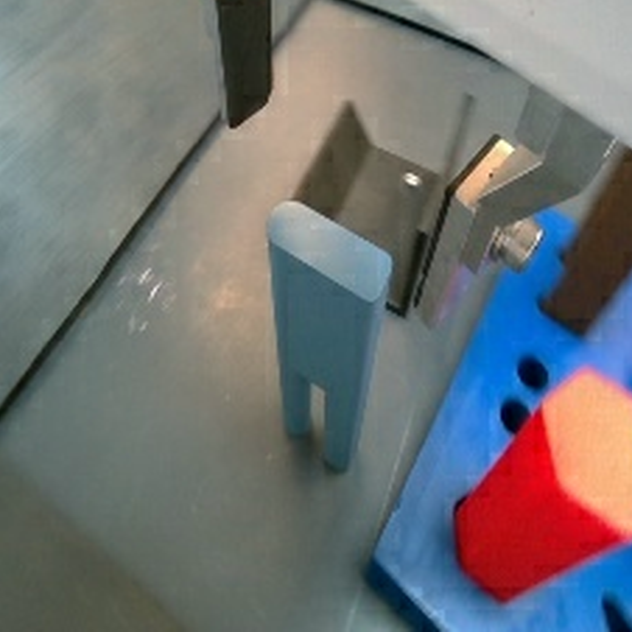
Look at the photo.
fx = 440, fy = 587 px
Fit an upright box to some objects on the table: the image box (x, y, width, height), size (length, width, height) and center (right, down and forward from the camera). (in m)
1. blue-gray plastic block: [268, 201, 124, 269]; [0.052, 0.021, 0.150]; [0.004, 0.016, 0.237] m

